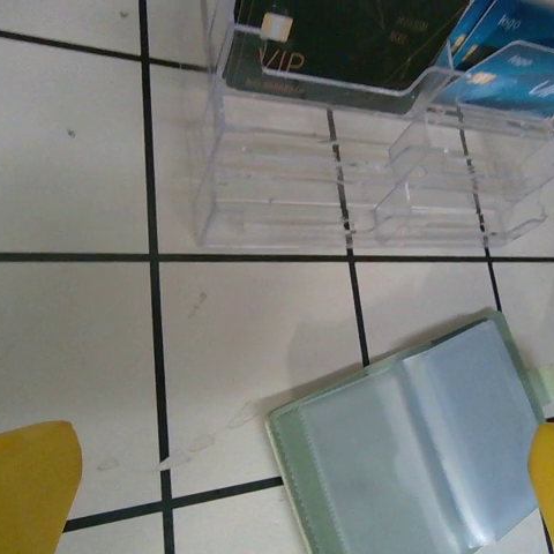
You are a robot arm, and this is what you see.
**Question:** Report the horizontal and vertical correction that brings the gripper in line with the dark card at (334, 40).
**Answer:** Move the gripper 0.012 m to the right and 0.077 m up.

**Question:** Along the approach direction, how far must the gripper still advance to reach the dark card at (334, 40)?
**Answer:** The dark card at (334, 40) is 0.125 m ahead.

